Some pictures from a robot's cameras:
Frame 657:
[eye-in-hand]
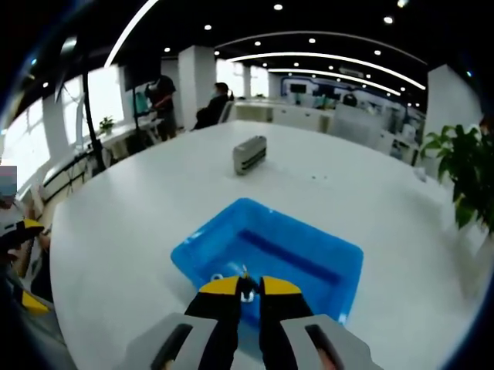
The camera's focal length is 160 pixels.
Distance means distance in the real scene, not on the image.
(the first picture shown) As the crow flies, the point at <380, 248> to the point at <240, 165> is 32.3 cm.
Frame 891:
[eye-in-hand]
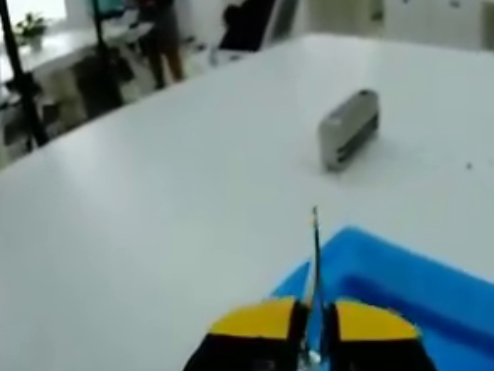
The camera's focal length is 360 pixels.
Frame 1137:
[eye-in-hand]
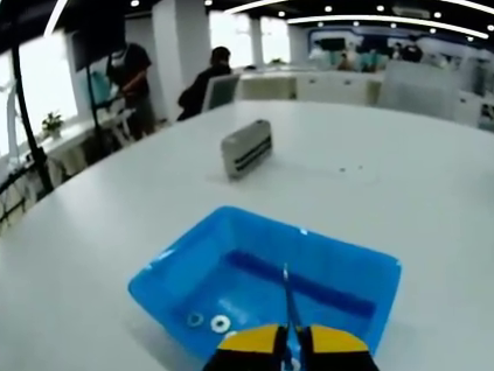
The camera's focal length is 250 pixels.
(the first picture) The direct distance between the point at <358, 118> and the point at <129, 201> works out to 150.1 cm.
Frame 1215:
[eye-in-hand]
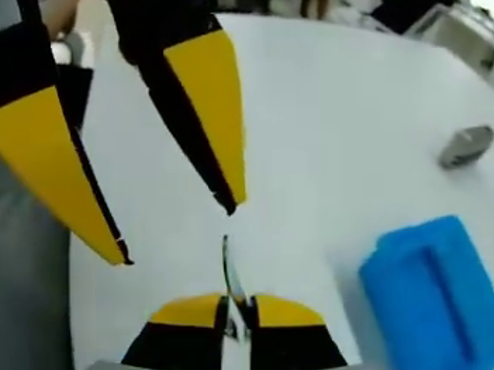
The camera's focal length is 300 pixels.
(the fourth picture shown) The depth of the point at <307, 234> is 29.1 cm.
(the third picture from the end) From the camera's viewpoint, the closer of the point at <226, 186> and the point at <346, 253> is the point at <346, 253>.
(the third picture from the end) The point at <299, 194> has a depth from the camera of 40.9 cm.
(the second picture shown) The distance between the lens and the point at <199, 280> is 32.9 cm.
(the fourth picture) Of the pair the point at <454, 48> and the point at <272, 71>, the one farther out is the point at <454, 48>.
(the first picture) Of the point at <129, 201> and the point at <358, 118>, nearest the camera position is the point at <129, 201>.
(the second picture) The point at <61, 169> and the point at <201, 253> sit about 34.8 cm from each other.
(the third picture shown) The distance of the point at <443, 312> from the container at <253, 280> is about 17.5 cm.
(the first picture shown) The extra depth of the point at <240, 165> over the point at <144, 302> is 22.1 cm.
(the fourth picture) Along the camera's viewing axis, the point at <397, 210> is 32.8 cm out.
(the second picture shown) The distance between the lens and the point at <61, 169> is 55.7 cm.
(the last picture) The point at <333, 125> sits 40.9 cm from the camera.
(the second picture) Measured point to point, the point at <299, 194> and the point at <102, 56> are 164.0 cm apart.
